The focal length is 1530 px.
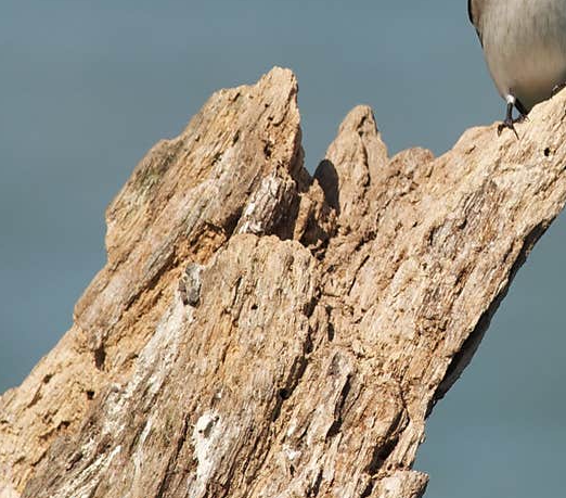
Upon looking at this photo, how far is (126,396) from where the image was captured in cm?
1139

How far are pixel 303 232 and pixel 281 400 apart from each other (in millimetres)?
1930

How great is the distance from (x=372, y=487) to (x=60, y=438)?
2395 mm

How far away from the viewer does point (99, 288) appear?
1261 cm

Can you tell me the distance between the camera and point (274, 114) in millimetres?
12707

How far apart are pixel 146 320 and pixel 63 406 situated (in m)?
0.96

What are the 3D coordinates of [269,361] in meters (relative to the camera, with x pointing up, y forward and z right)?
(-0.83, 11.30, -0.10)

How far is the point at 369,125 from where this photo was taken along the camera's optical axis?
549 inches

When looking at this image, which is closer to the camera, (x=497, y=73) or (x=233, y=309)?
(x=233, y=309)

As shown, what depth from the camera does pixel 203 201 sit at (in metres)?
12.5

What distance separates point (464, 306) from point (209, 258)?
212 centimetres

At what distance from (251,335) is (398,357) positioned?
1195 millimetres

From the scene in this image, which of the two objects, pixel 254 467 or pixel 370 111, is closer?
pixel 254 467

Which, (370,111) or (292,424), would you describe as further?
(370,111)

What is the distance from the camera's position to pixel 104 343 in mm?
12416

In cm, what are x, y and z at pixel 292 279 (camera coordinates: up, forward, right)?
(-23, 1172, 7)

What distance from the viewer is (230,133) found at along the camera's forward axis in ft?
41.9

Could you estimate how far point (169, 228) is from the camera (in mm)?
12597

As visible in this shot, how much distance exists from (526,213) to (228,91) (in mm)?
2719

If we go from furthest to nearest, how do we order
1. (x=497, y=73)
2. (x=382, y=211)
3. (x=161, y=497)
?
(x=497, y=73)
(x=382, y=211)
(x=161, y=497)

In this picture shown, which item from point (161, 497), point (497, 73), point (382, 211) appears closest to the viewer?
point (161, 497)

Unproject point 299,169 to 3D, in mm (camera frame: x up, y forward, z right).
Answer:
(675, 13007, 143)

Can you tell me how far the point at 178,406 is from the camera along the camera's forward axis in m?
11.2
